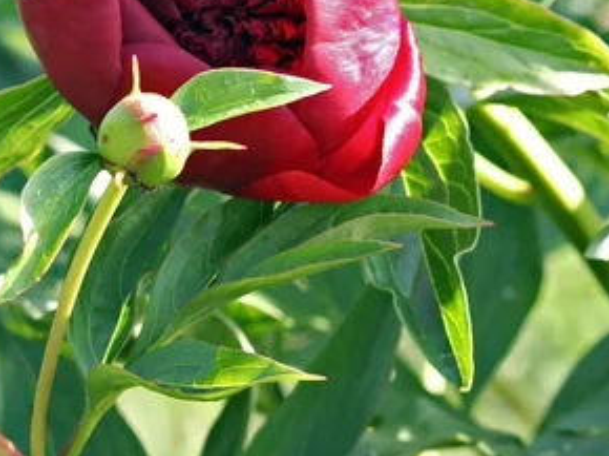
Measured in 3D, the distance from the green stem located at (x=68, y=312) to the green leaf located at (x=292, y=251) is 5.0 centimeters.
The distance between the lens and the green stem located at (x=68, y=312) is 57.9 centimeters.
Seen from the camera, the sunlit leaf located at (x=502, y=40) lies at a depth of 62.2 centimeters.
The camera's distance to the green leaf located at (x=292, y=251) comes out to 57.3 centimeters.
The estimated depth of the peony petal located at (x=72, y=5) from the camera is 57.4 centimeters.
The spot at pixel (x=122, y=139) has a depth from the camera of 53.9 centimeters.
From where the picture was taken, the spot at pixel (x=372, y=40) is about 57.7 centimeters away.
